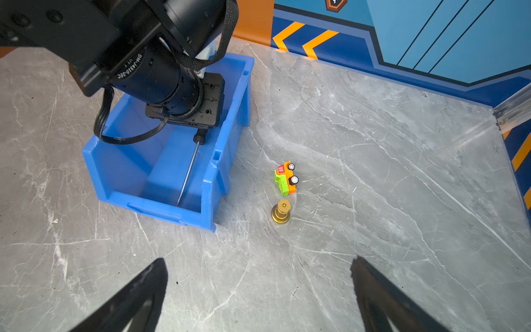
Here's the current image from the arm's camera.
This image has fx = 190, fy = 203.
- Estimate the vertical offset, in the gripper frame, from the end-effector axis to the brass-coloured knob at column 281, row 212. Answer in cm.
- Go 8.8 cm down.
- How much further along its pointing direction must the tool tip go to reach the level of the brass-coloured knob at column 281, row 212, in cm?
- Looks like 13.8 cm.
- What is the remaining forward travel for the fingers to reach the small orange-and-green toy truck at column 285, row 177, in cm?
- Estimated 19.2 cm.
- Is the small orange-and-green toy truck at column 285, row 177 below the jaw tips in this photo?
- No.
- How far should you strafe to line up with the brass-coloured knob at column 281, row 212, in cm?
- About 3.2 cm right.
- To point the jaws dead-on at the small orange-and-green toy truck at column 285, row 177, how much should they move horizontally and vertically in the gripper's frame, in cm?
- You'd move 4.4 cm right and 7.0 cm down.
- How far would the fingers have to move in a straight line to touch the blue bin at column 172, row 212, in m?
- Something like 0.180 m.
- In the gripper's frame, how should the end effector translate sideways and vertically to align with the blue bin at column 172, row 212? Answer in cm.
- You'd move 10.9 cm left and 7.4 cm down.
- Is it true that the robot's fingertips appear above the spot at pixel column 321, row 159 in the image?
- No.
